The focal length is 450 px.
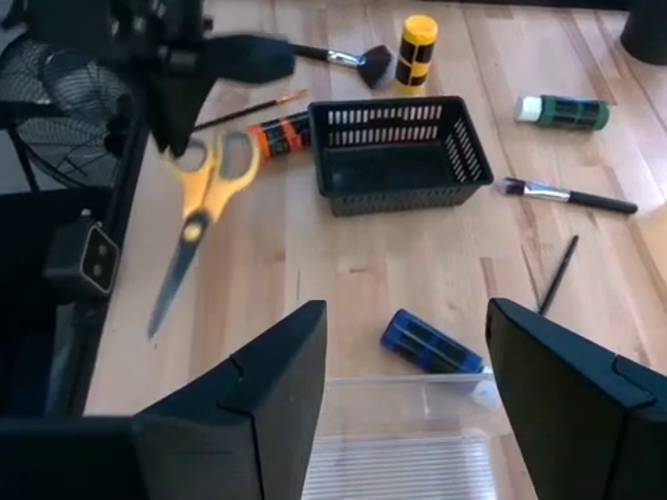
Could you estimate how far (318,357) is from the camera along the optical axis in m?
0.092

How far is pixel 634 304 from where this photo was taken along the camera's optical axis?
1.267ft

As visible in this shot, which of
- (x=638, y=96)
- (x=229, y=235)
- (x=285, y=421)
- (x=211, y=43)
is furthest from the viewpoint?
(x=638, y=96)

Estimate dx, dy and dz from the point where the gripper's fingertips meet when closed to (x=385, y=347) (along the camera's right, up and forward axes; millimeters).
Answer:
(22, -61, 257)

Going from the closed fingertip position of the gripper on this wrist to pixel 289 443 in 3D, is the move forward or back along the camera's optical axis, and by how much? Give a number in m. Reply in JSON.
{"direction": "back", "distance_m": 0.032}

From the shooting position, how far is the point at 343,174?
0.452 m

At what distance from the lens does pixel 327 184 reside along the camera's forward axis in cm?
41.1

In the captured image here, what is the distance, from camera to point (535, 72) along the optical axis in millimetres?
545

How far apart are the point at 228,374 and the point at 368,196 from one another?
32.9 cm

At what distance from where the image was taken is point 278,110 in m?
0.497

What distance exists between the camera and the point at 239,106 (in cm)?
49.9

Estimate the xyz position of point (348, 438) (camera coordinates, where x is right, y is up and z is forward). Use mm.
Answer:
(11, -137, 331)

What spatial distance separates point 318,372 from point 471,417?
28.7 cm

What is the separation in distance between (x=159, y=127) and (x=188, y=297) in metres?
0.137

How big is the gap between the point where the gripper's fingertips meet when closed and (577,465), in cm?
4.5

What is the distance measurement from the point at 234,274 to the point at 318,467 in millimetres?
170

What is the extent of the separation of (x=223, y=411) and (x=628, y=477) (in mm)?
56

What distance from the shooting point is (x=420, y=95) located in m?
0.519

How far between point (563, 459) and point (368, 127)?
16.07 inches

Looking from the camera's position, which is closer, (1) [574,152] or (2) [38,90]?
(1) [574,152]

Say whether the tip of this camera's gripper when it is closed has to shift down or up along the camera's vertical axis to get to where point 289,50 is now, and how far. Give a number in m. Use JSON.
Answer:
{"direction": "up", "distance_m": 0.157}

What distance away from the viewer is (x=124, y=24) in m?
0.269

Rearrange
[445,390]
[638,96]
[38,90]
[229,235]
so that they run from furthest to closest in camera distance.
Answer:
[38,90] > [638,96] > [229,235] > [445,390]

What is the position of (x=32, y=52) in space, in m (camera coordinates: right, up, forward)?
(-0.637, 0.422, 1.017)

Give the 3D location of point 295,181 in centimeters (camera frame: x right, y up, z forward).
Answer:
(-3.6, 6.7, 44.9)

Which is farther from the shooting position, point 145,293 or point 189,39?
point 145,293

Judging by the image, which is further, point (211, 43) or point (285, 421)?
point (211, 43)
